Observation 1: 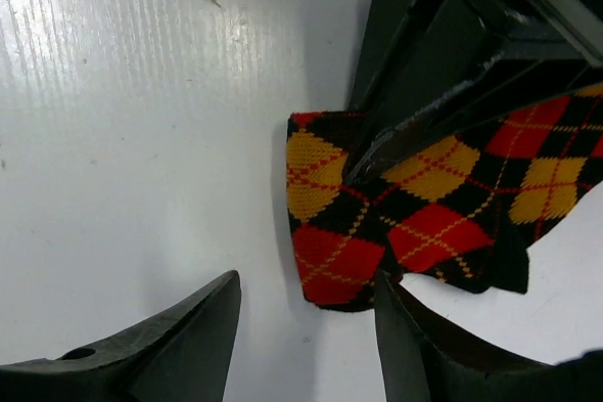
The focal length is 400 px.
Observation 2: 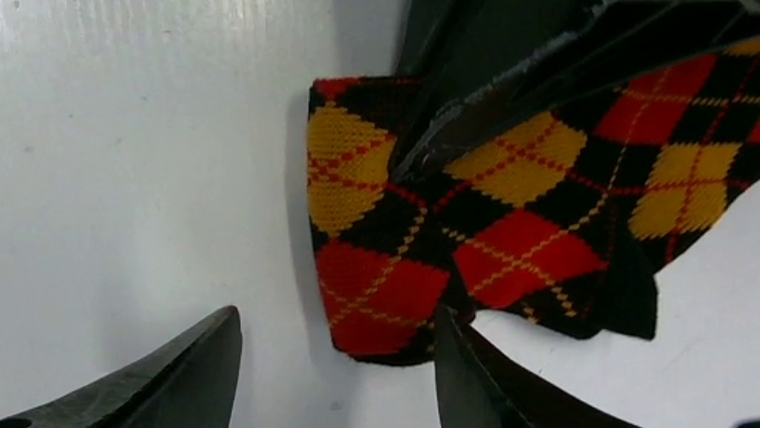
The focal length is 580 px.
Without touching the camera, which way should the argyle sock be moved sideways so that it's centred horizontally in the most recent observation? left
